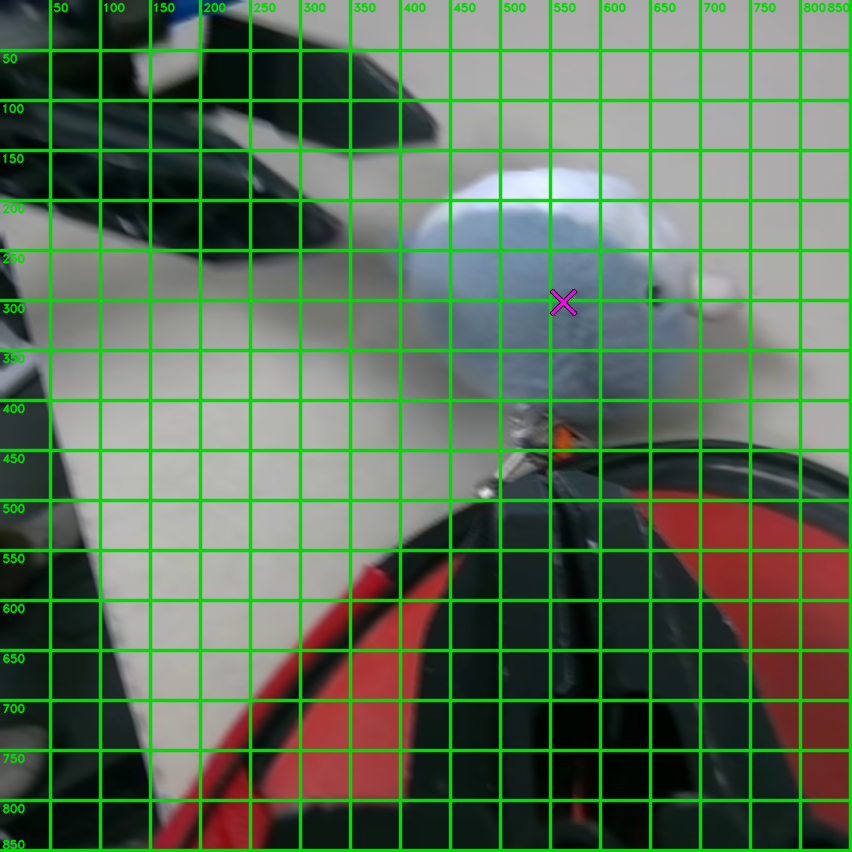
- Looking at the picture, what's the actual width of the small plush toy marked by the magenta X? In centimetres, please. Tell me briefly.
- Around 7.6 centimetres across.
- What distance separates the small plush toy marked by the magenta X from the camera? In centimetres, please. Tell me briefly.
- Somewhere near 17.1 centimetres.
